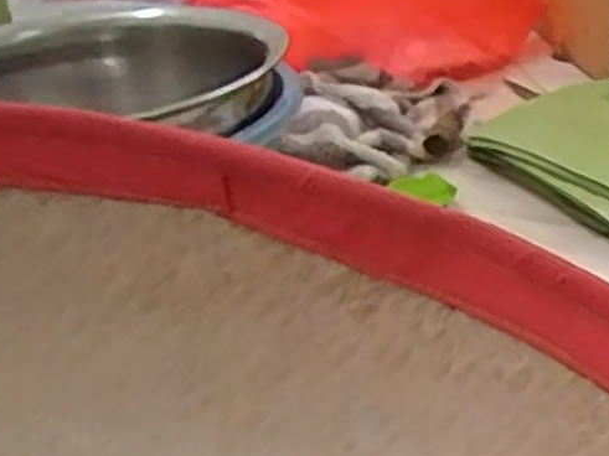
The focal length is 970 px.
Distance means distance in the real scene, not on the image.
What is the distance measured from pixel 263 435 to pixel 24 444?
117 mm

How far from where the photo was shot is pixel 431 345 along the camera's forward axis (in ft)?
1.754

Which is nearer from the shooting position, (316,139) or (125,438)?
(125,438)

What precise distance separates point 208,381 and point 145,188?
4.59 inches

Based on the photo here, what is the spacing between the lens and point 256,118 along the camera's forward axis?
0.732 metres

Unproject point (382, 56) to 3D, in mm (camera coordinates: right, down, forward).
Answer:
(84, -184, 1047)

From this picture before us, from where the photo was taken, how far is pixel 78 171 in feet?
1.932

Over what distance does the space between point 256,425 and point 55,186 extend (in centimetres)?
17.9

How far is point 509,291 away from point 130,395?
208mm

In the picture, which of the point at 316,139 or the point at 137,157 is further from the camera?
the point at 316,139

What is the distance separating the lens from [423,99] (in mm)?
1006

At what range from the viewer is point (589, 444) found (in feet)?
1.547

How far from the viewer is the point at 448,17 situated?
110.3 centimetres

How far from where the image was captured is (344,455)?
51.5 cm

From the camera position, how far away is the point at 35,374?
0.562 m

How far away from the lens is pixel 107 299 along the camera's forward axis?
0.581 metres

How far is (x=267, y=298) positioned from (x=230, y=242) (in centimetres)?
3.9

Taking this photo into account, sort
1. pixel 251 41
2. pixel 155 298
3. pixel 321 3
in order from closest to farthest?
pixel 155 298 < pixel 251 41 < pixel 321 3

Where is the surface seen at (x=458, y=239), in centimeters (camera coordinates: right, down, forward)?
(8.4, 0.7, 53.4)

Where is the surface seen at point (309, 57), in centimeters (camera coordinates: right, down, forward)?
(0.7, -17.1, 99.2)

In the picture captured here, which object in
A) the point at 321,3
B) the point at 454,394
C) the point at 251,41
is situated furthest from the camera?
the point at 321,3
